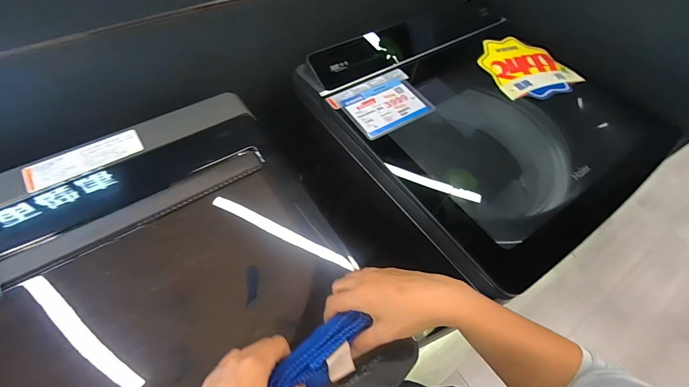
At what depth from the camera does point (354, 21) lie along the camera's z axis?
1.42 meters

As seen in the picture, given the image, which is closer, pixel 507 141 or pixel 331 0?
pixel 507 141

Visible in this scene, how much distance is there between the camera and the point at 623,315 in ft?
5.14

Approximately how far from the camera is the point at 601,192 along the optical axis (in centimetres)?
49.2

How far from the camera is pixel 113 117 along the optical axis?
90.1 cm

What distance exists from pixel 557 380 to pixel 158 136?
63.6cm

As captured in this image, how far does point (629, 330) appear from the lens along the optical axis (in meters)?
1.60

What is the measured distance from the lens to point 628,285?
1.56m

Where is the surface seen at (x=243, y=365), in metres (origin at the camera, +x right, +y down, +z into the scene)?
(-0.093, 0.158, 0.285)

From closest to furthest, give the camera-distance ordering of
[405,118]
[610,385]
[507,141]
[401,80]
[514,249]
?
[610,385], [514,249], [405,118], [401,80], [507,141]

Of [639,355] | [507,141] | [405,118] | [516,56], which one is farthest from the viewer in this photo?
[639,355]

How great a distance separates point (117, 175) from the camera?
2.439 ft

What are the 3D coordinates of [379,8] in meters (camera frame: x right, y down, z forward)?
(0.147, -0.786, 1.320)

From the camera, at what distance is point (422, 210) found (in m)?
0.48

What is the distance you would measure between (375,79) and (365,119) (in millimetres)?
119

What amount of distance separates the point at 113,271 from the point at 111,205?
0.23 meters

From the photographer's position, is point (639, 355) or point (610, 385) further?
point (639, 355)

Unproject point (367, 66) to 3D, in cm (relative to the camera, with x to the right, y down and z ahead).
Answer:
(18.1, -100.9, 246.7)

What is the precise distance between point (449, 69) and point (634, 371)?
1847mm

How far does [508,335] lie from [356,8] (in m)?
1.44

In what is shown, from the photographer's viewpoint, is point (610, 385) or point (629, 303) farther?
point (629, 303)

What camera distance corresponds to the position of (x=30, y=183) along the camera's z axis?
44.1 centimetres

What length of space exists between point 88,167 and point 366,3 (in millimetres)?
1268
